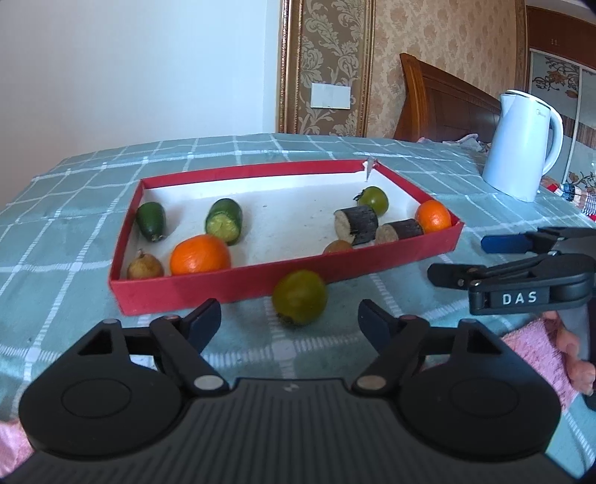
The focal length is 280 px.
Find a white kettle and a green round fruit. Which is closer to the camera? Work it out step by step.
White kettle: pixel (522, 145), depth ~ 40.8 cm
Green round fruit: pixel (376, 198), depth ~ 29.6 cm
Depths: 29.6 < 40.8
Answer: green round fruit
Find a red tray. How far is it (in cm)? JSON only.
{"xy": [254, 283], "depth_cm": 18.1}
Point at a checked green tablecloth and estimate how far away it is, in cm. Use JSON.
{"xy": [56, 260], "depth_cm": 20.5}
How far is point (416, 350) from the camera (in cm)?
7.4
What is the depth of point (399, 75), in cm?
105.9
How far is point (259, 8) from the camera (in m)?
0.694
